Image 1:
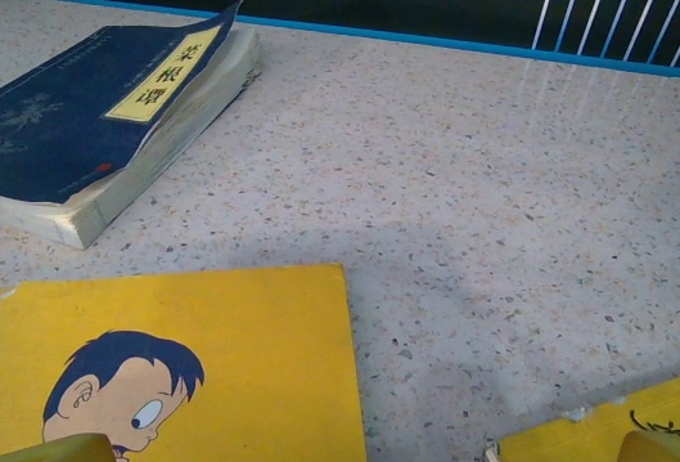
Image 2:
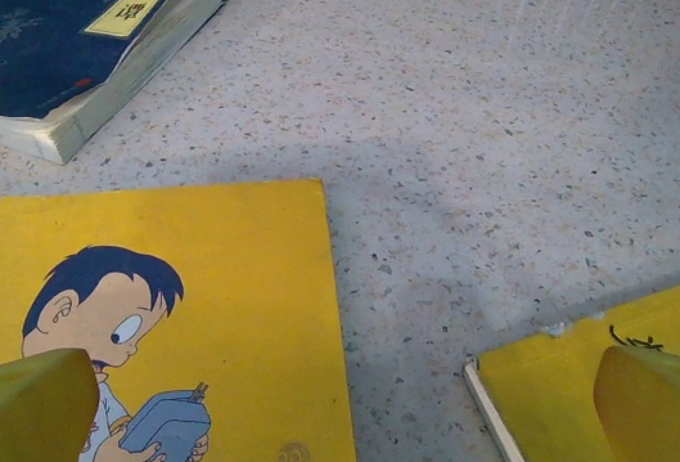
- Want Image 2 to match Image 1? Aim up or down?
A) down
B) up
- B
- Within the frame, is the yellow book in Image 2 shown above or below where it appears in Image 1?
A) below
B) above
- B
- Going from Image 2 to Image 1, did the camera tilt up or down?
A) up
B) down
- A
